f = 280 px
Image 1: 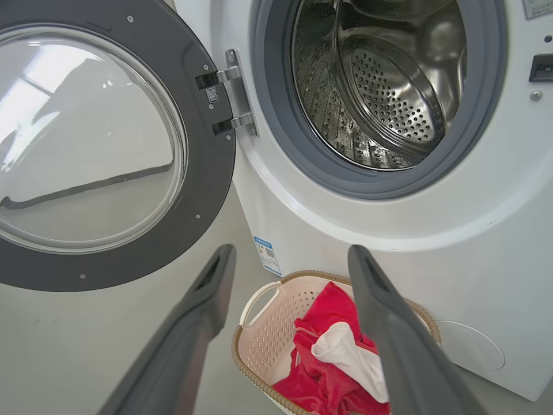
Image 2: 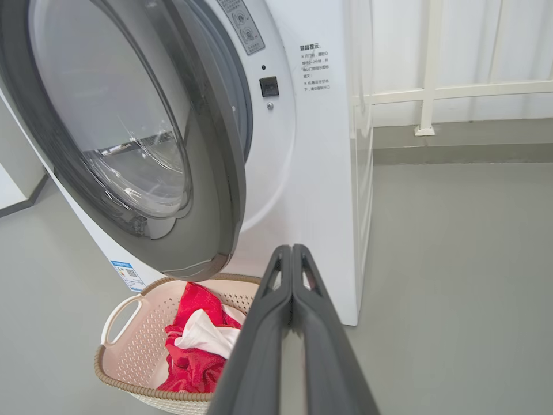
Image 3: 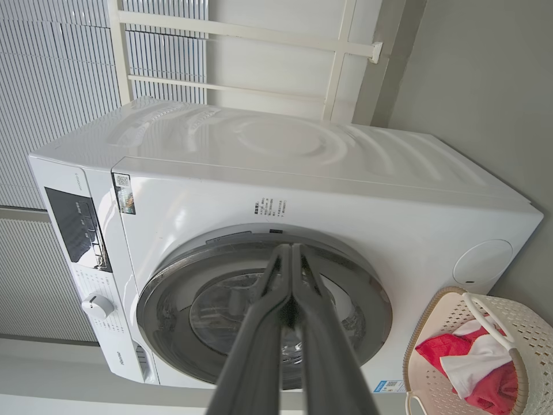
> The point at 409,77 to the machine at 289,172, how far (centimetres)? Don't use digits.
Seventy-nine centimetres
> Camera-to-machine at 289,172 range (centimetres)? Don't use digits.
Forty-six centimetres
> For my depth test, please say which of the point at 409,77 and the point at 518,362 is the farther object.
The point at 409,77
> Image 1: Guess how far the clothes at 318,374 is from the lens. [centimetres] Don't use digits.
Forty centimetres
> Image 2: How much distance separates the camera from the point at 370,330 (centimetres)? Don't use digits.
Fifty-four centimetres
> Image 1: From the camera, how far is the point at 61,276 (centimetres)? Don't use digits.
Forty-one centimetres
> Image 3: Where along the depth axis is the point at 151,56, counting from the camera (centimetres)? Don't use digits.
One hundred seventeen centimetres
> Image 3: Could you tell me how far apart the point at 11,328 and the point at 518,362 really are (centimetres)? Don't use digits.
Two hundred sixty-eight centimetres
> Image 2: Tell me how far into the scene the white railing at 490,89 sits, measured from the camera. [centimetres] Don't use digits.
One hundred one centimetres
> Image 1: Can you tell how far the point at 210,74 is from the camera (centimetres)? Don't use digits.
Forty-five centimetres
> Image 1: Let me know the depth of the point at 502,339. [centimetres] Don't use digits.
Thirty-five centimetres
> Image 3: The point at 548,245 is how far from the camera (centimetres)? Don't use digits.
Forty-four centimetres
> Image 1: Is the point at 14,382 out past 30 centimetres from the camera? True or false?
True
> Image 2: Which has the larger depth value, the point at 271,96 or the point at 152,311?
The point at 152,311
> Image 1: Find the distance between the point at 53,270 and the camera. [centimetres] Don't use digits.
Forty-one centimetres
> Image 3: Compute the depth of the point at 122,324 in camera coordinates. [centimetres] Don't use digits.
Fifty-five centimetres
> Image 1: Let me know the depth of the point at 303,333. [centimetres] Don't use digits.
Fifty-one centimetres
